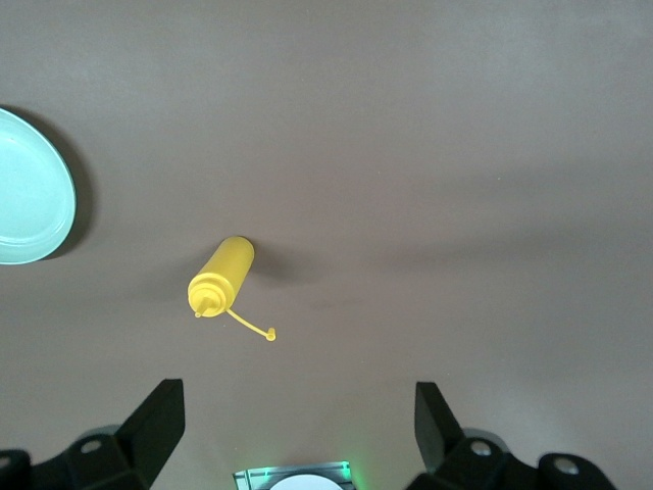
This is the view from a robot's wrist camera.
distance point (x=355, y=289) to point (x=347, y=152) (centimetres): 18.8
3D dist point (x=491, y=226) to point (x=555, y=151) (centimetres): 12.1
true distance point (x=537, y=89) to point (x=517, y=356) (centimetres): 38.2
